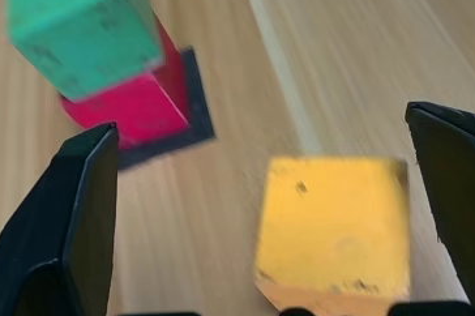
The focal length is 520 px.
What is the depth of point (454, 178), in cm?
10.1
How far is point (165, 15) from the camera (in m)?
0.265
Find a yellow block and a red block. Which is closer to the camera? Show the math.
Yellow block: at (333, 253), depth ~ 13.4 cm
Red block: at (146, 106), depth ~ 20.4 cm
Comparison: 13.4 < 20.4
Closer: yellow block
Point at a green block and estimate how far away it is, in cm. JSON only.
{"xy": [80, 18], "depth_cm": 16.4}
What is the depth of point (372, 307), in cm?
13.1
